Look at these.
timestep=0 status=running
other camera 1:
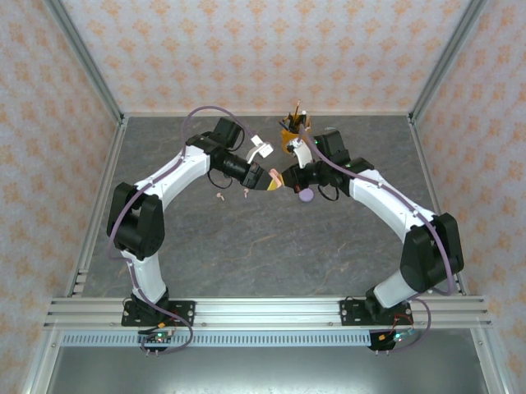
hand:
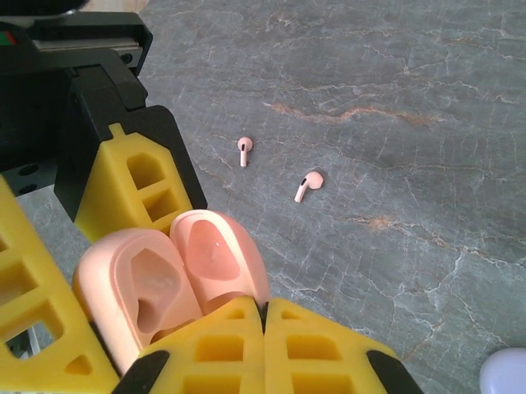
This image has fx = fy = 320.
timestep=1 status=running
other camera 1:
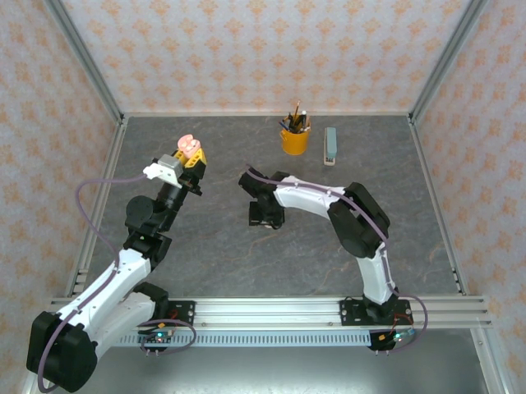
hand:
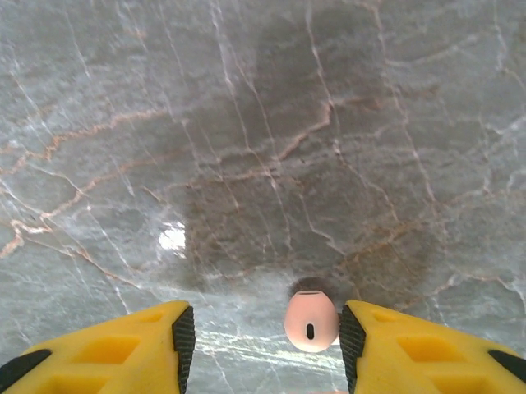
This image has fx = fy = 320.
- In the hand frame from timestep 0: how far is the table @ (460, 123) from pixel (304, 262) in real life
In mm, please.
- 176 millimeters or so.
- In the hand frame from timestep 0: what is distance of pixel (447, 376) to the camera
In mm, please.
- About 212 millimeters.
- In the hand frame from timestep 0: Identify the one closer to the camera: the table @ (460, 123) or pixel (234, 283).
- It looks like pixel (234, 283) is nearer.
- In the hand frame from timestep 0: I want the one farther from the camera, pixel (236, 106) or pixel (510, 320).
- Pixel (236, 106).
